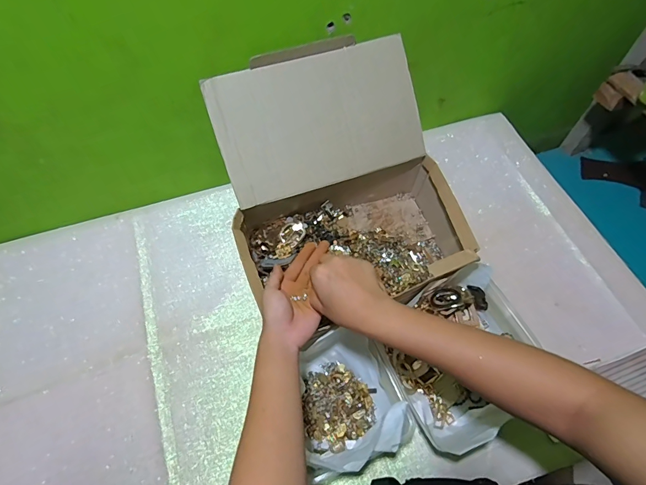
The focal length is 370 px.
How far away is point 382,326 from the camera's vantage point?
15.32 inches

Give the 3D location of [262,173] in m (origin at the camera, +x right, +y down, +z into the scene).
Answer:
(-0.092, -0.105, 0.571)

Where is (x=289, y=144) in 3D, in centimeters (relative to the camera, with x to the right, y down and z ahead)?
(-5.3, -15.3, 58.5)

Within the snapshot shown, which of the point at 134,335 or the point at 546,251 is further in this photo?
the point at 546,251

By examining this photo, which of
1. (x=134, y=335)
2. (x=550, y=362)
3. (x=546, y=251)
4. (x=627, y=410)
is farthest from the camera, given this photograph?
(x=546, y=251)

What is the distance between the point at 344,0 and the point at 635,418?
0.56 metres

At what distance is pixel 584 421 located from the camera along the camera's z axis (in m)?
0.30

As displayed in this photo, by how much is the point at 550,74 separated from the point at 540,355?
76.9 centimetres

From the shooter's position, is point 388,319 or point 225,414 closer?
point 388,319

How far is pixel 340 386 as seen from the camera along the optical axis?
1.723 ft

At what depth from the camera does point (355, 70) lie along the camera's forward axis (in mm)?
580

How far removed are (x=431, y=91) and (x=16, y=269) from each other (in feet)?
2.63

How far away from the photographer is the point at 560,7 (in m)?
0.73

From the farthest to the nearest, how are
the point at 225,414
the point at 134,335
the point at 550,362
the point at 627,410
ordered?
the point at 134,335 → the point at 225,414 → the point at 550,362 → the point at 627,410

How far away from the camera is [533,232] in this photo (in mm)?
667

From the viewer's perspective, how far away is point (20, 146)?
1.752 ft

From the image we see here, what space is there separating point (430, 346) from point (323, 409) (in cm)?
21.6

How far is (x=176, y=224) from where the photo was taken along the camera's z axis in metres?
0.69

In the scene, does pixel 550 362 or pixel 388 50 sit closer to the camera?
pixel 550 362

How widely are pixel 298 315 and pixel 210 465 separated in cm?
24.0

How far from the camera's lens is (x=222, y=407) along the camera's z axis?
1.750ft

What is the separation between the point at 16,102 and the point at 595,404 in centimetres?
71.4

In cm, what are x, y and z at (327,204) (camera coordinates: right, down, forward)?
(0.8, -6.5, 64.9)
